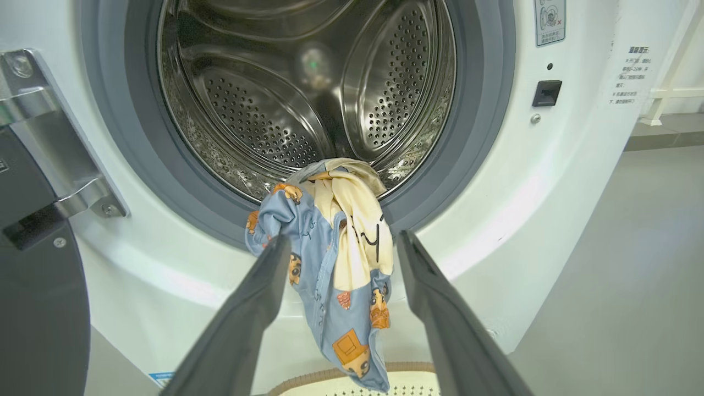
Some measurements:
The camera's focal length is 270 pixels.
(1) distance the surface at 359,288 and the surface at 319,146
In centimeters, please. Digits only.
Solution: 35.3
(2) If you measured from the camera, would the surface at 319,146 or the surface at 349,358 be closer?
Solution: surface at 349,358
(3) Camera distance of the surface at 289,12? In centimeters, please. Digits only.
Solution: 41.1
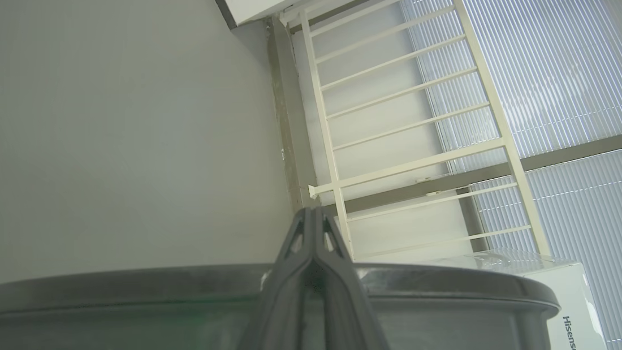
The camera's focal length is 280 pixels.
(4) distance the surface at 186,242 and the surface at 262,215
In centimeters, please. Digits only.
Solution: 35.0
(5) If you measured from the camera, would the surface at 240,165 or the surface at 186,242 be closer?
Solution: surface at 186,242
(6) Camera distance of the surface at 37,137? In centimeters, please. Digits only.
Solution: 48.1
